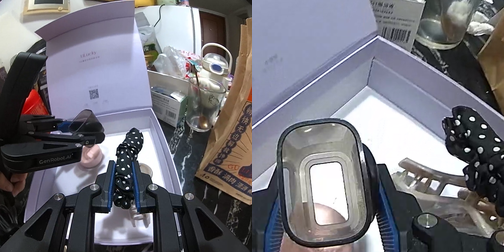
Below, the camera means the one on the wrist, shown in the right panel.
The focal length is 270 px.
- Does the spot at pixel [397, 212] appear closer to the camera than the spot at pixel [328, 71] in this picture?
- yes
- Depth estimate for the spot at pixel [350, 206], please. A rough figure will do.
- The image puts the spot at pixel [350, 206] at a depth of 9 centimeters.
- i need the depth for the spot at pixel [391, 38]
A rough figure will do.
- The range from the camera to the spot at pixel [391, 38] is 25 centimeters.
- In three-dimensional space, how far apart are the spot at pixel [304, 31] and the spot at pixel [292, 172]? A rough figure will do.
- The distance from the spot at pixel [304, 31] to the spot at pixel [292, 172] is 9 centimeters.
